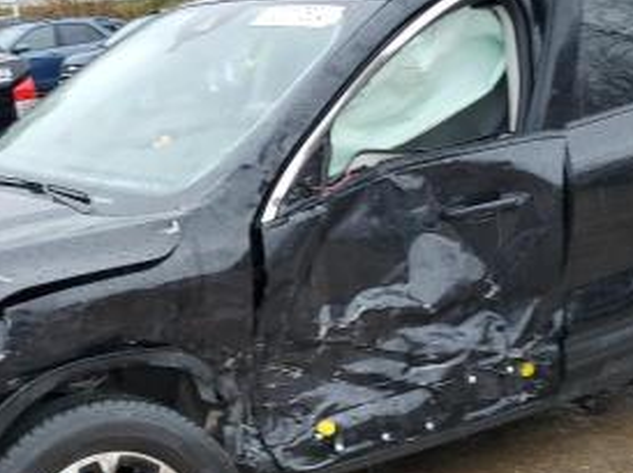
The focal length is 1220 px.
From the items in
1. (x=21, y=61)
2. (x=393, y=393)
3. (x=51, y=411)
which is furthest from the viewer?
(x=21, y=61)

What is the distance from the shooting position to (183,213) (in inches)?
133

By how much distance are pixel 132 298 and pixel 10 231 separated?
1.32 ft

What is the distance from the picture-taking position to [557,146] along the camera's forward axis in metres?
4.05

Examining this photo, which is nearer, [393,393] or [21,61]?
[393,393]

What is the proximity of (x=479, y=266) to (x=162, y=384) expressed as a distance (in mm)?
1096

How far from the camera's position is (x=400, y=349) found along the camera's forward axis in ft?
12.2

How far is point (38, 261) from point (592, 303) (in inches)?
76.8

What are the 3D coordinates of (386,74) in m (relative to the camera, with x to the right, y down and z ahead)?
(0.21, -0.49, 3.80)

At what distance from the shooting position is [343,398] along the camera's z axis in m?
3.62

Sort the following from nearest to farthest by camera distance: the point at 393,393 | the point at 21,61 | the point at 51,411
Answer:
1. the point at 51,411
2. the point at 393,393
3. the point at 21,61

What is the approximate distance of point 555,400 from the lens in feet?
13.5

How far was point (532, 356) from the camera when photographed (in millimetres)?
4014

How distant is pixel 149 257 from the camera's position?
10.7 feet

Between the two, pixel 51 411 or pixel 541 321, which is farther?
pixel 541 321

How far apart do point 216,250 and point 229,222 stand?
96 mm

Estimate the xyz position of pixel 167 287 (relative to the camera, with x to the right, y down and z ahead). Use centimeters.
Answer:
(-40, 14, 325)

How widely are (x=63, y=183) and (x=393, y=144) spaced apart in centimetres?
102

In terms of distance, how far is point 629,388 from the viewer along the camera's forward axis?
17.1 ft

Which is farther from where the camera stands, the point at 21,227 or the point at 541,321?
the point at 541,321

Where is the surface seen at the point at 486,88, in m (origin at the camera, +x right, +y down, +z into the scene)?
(0.54, -0.47, 4.05)

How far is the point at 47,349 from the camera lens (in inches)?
120

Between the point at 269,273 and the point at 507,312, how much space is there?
2.96 feet
